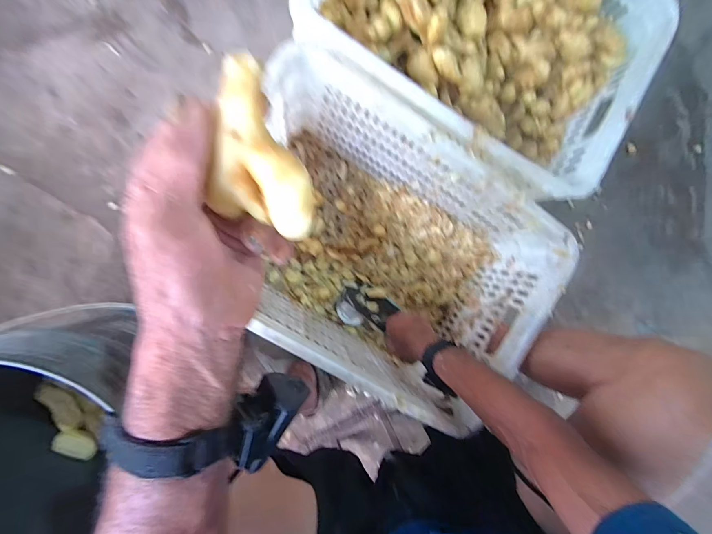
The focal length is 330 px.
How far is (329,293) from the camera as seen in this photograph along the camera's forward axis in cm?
70.9

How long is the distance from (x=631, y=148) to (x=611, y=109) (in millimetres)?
465

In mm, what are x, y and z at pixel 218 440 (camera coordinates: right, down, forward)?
(-85, 108, 203)

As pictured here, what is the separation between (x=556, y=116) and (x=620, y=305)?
62.1cm

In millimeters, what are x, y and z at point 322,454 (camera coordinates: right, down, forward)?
(-51, 287, 501)

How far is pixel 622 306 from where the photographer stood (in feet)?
3.063

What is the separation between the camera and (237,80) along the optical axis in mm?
154

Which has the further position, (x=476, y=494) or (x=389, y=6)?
(x=389, y=6)

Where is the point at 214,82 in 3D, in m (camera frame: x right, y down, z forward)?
(-0.287, -0.375, 0.663)

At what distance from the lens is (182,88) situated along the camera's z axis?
64.9 cm

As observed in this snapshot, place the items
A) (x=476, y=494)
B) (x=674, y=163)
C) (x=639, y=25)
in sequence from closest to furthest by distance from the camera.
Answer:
(x=476, y=494), (x=639, y=25), (x=674, y=163)

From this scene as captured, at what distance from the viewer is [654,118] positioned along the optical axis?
899mm

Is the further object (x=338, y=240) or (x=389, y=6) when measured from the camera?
(x=338, y=240)

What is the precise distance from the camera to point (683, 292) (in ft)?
3.076

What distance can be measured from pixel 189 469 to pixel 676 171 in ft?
4.128

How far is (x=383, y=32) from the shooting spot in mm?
484

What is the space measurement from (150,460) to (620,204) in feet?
3.798

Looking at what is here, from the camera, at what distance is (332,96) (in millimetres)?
497

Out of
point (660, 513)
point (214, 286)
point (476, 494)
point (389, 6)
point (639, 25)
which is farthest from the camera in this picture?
point (639, 25)

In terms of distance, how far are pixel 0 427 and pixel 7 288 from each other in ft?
1.023

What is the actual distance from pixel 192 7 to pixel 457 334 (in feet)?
2.760

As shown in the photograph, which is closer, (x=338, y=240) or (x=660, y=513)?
(x=660, y=513)

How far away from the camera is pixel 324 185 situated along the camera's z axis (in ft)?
2.308
